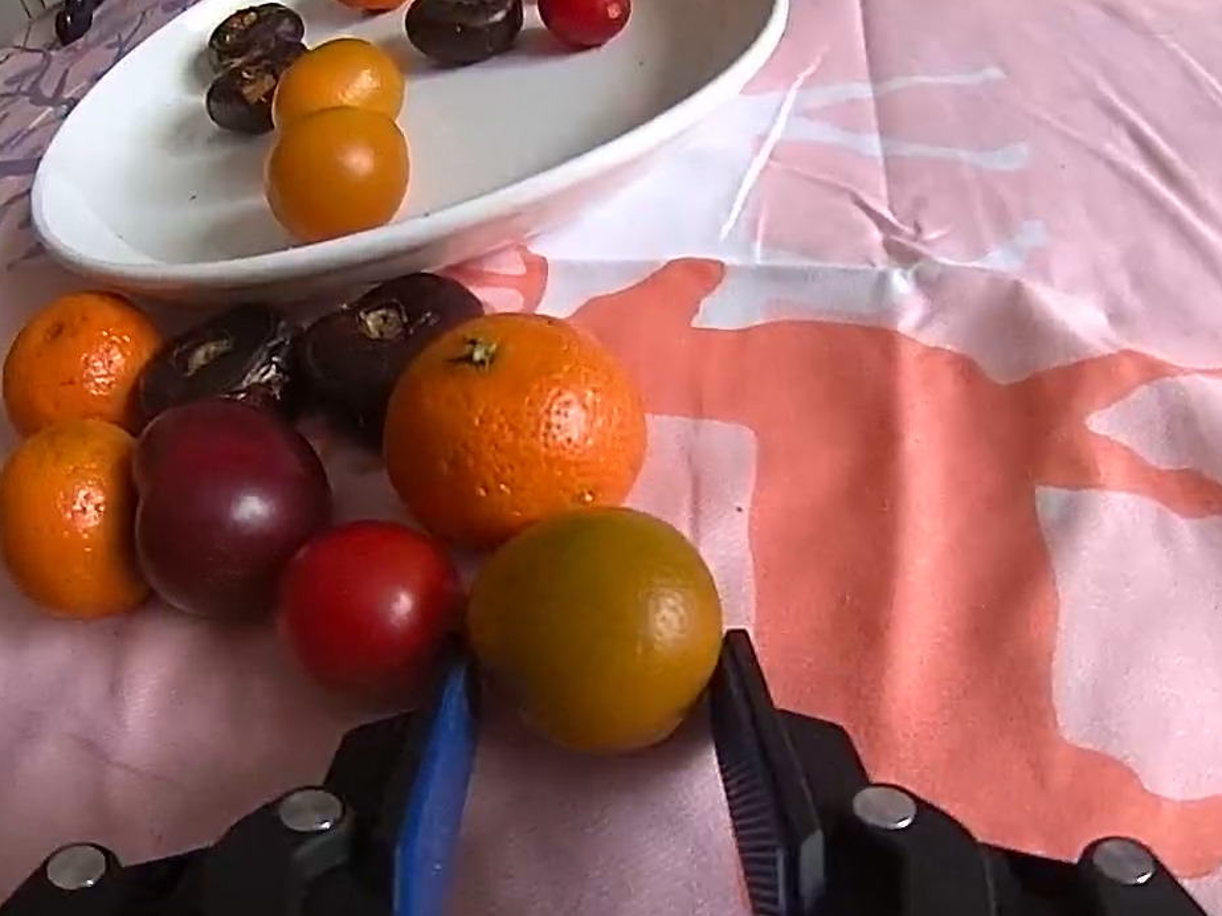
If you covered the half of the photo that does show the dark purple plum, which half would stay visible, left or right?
Right.
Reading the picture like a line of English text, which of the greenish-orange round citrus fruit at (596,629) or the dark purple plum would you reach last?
The greenish-orange round citrus fruit.
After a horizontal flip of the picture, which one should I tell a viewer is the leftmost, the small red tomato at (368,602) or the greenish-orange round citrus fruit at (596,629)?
The greenish-orange round citrus fruit.
